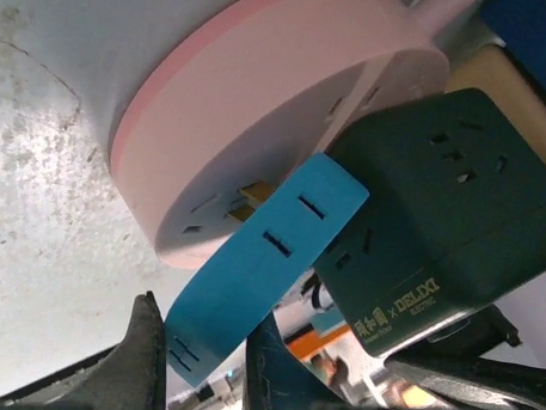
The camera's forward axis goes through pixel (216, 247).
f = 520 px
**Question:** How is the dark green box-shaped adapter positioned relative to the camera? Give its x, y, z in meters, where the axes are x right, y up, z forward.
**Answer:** 0.062, 0.006, 0.125

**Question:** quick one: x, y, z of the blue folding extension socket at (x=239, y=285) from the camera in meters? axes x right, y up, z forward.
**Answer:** 0.005, -0.008, 0.109

